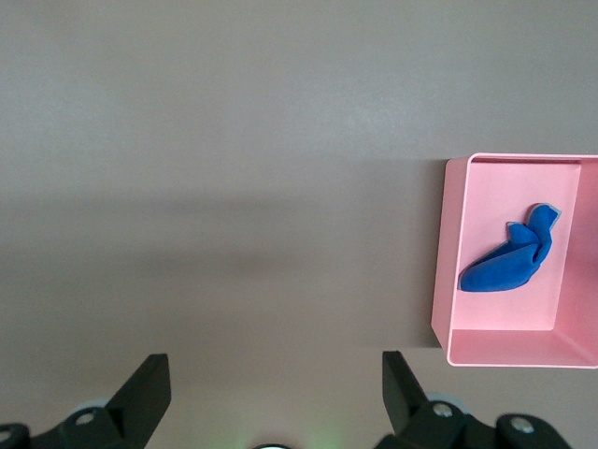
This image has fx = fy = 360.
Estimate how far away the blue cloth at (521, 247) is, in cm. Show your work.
Real size ≈ 18.2 cm
Opposite edges: (482, 291), (557, 209)
Apparent size = √((557 − 482)² + (291 − 209)²) = 111 px
Distance from the camera = focal length × real size ÷ apparent size = 360 × 18.2 ÷ 111 = 59.0 cm
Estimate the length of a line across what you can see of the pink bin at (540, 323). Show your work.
Real size ≈ 33.4 cm
Opposite edges: (514, 365), (518, 154)
Apparent size = √((518 − 514)² + (365 − 154)²) = 211 px
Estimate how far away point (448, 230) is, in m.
0.571
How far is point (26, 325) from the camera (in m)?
0.660
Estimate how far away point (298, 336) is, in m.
0.657
